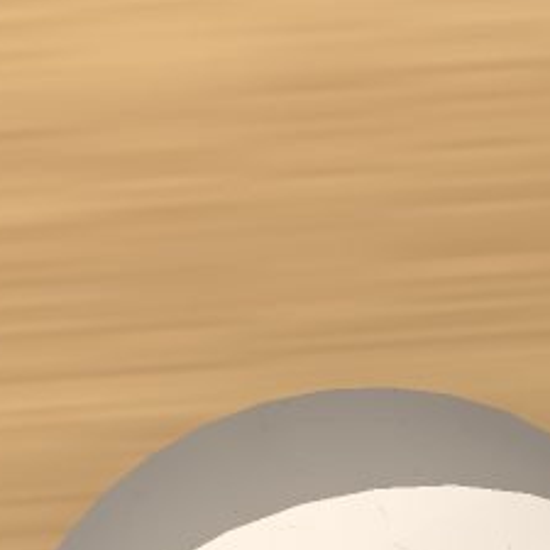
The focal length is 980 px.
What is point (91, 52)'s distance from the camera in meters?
0.11

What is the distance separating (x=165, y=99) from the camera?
11.6 centimetres

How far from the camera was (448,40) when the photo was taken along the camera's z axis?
0.395 ft

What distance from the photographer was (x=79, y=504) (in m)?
0.13
